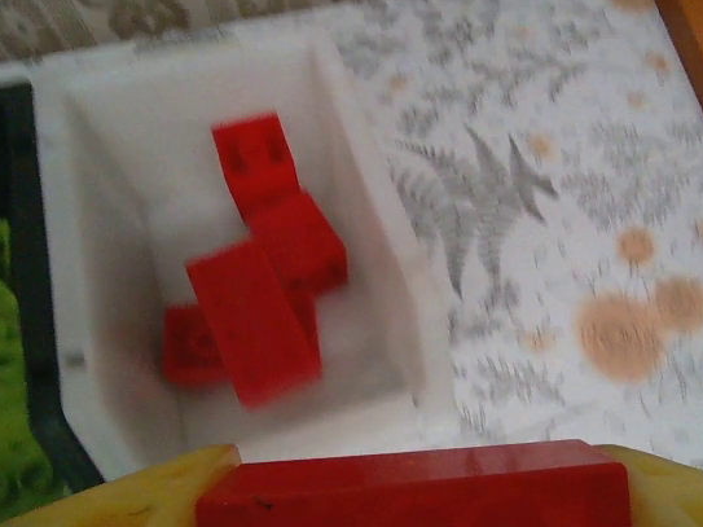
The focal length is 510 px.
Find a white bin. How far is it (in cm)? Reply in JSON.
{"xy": [139, 201], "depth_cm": 25.2}
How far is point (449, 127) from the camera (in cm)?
30.2
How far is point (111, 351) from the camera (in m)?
0.169
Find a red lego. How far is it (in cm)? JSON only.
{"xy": [518, 521], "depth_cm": 6.9}
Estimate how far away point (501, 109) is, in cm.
31.1
